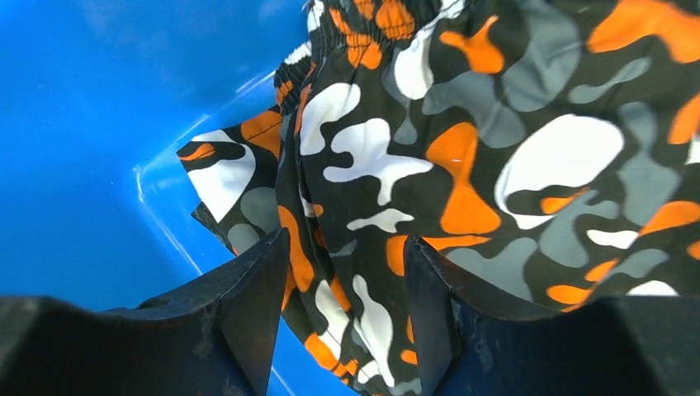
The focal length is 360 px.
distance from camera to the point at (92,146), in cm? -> It's roughly 17.1 cm from the lens.
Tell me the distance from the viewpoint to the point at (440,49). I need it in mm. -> The point at (440,49) sits about 148 mm away.
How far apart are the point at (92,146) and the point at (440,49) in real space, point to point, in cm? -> It's about 16.9 cm.
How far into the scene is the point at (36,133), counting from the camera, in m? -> The camera is 0.140 m from the point at (36,133).
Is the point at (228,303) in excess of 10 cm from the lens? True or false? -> False
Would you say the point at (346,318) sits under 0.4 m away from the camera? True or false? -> True
